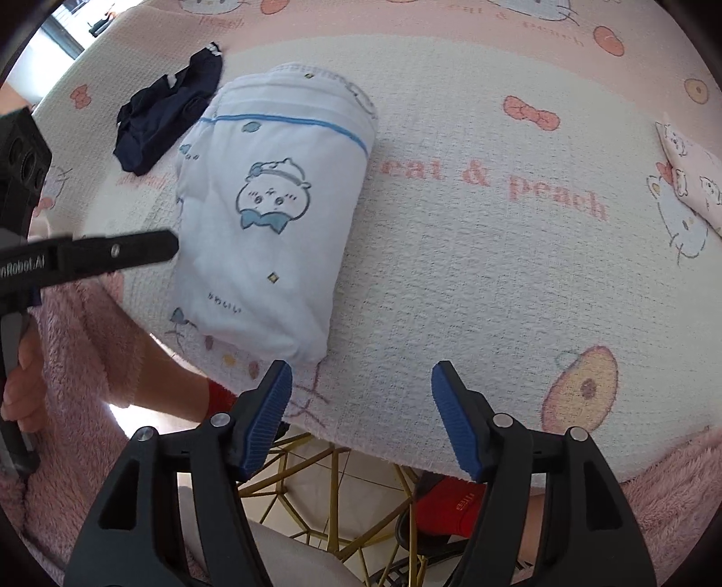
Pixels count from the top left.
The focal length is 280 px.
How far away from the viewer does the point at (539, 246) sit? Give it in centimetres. It's 13.0cm away.
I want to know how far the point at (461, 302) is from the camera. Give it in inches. Somewhere near 5.3in.
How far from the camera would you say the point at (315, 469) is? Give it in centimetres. Close to 73.1cm.
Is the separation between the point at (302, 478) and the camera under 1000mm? yep
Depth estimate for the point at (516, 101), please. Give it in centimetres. The depth is 15.6cm.
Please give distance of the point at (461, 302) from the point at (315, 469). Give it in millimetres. Approximately 801mm.
